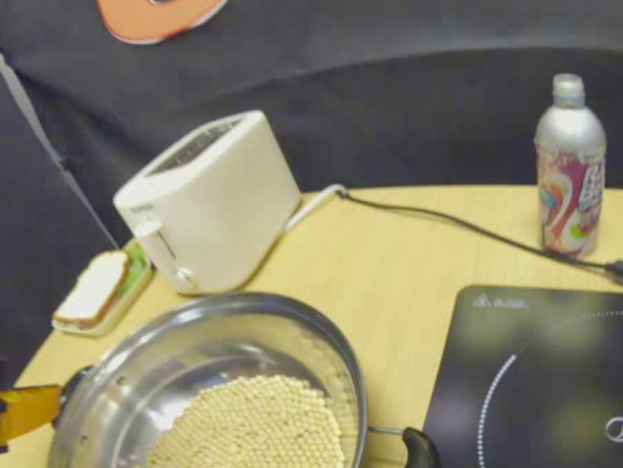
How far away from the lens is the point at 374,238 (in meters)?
0.48

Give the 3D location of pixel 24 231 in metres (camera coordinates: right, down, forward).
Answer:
(-0.521, -0.041, 0.672)

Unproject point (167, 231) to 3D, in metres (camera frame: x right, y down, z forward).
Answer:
(-0.140, -0.008, 0.413)

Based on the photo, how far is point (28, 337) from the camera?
27.62 inches

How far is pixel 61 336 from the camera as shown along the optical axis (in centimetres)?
57.1

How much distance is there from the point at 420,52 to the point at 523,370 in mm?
408

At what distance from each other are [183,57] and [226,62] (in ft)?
0.23

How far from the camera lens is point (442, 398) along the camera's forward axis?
272mm

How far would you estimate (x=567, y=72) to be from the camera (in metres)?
0.41

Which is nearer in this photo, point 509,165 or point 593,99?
point 593,99

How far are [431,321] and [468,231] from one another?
0.460 feet

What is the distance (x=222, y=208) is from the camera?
425 mm

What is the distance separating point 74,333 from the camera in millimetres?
551

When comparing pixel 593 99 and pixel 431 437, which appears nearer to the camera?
pixel 431 437

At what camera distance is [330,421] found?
0.28 meters

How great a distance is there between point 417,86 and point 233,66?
24.7 centimetres

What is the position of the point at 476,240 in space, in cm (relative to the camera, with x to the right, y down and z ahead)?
(16.9, 0.3, 43.3)

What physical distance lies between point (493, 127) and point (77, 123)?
0.67 meters

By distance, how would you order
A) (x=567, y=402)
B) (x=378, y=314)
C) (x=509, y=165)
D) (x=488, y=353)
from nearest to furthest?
(x=567, y=402) < (x=488, y=353) < (x=378, y=314) < (x=509, y=165)

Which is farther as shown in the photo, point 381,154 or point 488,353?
point 381,154

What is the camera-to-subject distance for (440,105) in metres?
0.50

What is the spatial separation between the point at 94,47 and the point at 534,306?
2.428ft

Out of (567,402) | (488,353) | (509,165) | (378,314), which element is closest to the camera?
(567,402)
